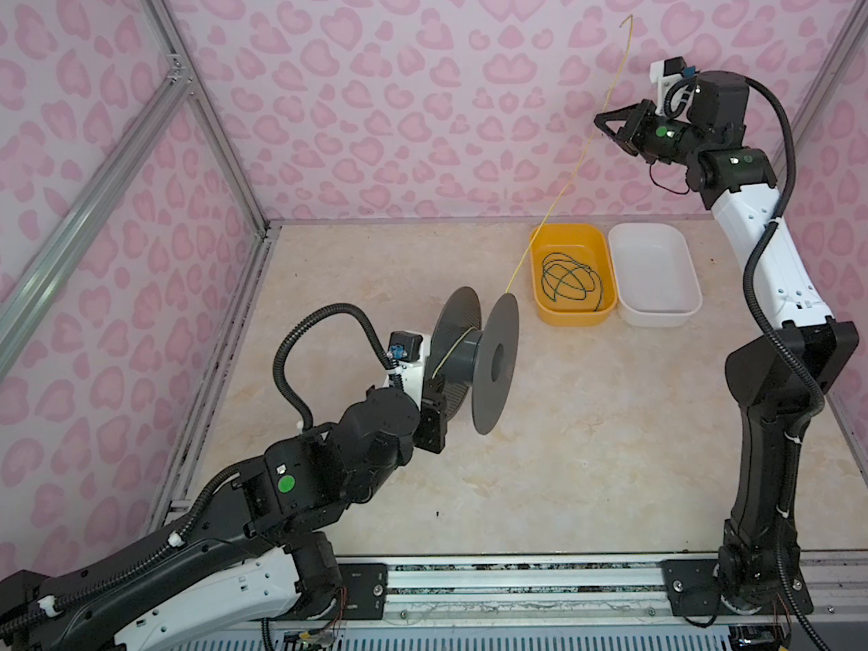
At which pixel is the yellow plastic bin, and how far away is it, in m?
(573, 281), 1.118 m
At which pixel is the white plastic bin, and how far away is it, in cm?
(651, 259), 118.6 cm
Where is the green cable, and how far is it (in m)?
(565, 276), 1.108 m
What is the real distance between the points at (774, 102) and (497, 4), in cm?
47.8
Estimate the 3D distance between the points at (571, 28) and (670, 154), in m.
0.354
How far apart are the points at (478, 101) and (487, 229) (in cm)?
30.7
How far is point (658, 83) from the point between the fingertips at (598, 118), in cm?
10.6
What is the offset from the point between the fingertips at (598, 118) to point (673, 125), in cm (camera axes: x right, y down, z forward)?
8.2, 4.0, -10.3
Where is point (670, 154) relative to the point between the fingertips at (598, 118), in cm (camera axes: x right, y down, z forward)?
7.8, 7.9, -10.1
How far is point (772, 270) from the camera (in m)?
0.570
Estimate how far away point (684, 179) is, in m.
1.181
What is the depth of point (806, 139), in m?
1.060
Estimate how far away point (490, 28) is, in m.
0.930
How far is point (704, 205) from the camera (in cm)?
66.7
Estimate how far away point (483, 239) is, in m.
1.206
